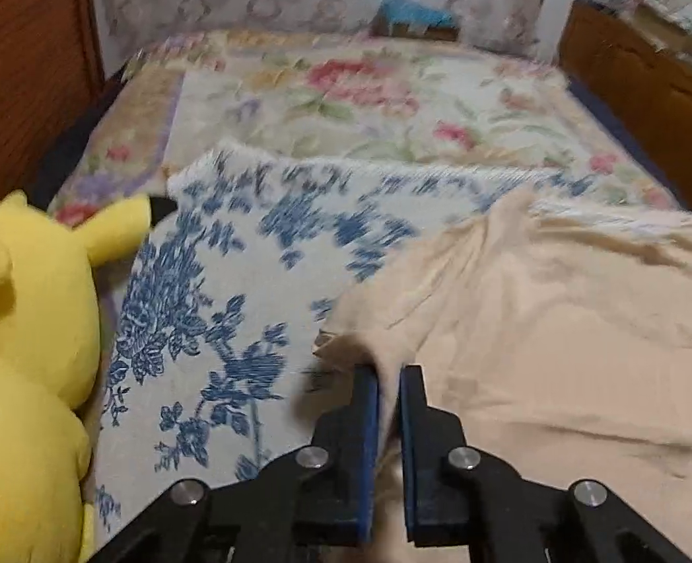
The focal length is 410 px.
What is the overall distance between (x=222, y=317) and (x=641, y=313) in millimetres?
227

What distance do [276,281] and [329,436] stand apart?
0.112 metres

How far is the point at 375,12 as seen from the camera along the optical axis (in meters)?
1.587

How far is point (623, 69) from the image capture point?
1338mm

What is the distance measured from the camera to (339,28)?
1634mm

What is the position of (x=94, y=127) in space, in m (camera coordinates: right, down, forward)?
(-0.508, -0.296, 0.653)

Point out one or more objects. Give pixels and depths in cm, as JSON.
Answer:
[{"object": "pink-flowered cover", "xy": [369, 99], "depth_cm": 86.8}, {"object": "beige T-shirt", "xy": [594, 322], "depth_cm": 18.4}, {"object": "blue-flowered white blanket", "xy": [238, 283], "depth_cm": 18.8}]

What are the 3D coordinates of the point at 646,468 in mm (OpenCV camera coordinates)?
(136, 89, 135)

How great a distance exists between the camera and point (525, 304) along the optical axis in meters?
0.187

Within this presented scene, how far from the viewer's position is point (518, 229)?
0.701 ft

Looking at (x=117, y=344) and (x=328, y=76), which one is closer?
(x=117, y=344)

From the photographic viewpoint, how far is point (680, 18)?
0.975 meters

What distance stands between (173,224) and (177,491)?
0.561ft

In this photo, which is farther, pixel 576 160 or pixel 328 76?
pixel 328 76

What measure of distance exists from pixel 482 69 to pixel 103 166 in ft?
3.535

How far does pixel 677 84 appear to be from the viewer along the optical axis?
1.060 meters

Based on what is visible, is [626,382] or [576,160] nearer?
[626,382]

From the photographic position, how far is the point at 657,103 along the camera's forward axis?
1.189 metres
